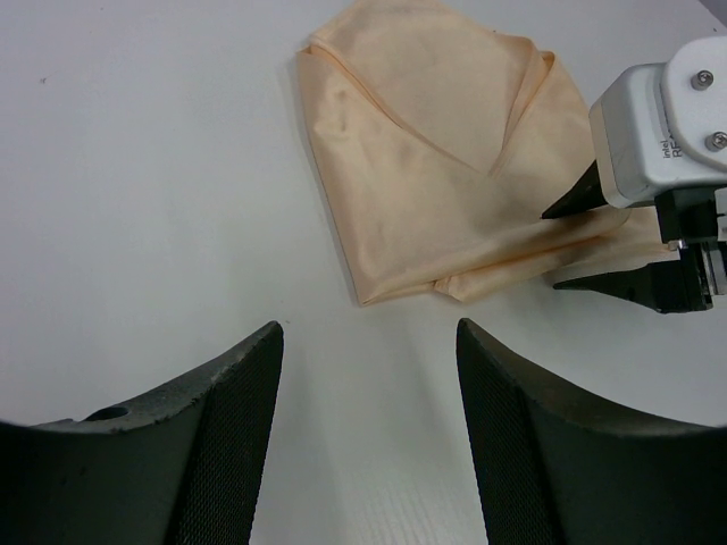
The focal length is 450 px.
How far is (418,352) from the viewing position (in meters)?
0.255

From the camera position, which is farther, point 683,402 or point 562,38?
point 562,38

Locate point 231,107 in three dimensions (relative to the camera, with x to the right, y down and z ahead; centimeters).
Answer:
(-9.8, -11.8, 31.2)

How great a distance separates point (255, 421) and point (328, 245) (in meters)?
0.170

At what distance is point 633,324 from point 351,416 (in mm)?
206

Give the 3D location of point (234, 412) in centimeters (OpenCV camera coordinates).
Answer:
(-3.0, 3.1, 9.8)

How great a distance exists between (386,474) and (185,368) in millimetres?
113

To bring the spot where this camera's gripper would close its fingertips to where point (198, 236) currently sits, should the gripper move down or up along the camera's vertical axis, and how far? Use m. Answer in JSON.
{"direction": "up", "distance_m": 0.040}

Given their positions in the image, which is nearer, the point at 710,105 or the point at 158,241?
the point at 710,105

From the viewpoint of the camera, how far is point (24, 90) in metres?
0.280

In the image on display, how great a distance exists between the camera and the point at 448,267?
0.919 feet

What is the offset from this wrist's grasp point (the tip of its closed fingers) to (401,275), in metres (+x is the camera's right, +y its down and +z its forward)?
(0.021, -0.018, 0.124)

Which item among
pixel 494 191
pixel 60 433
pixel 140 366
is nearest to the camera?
pixel 60 433

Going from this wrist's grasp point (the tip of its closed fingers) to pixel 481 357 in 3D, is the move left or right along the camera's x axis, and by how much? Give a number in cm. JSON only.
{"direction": "right", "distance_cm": 3.1}

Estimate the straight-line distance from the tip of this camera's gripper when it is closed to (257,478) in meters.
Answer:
0.055

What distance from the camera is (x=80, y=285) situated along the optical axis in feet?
0.750

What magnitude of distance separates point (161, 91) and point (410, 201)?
188 millimetres

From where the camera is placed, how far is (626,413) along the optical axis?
79 mm

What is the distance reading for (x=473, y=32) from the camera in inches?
16.86

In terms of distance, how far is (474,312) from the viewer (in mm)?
276

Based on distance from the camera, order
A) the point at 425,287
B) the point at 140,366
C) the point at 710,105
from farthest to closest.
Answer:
the point at 425,287, the point at 140,366, the point at 710,105

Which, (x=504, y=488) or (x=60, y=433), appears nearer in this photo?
(x=60, y=433)

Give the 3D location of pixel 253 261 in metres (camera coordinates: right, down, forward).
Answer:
(-0.067, -0.007, 0.258)

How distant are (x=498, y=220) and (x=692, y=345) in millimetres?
158

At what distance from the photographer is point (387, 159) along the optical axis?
319mm

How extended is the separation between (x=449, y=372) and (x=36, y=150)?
0.275m

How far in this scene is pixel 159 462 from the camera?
0.213 feet
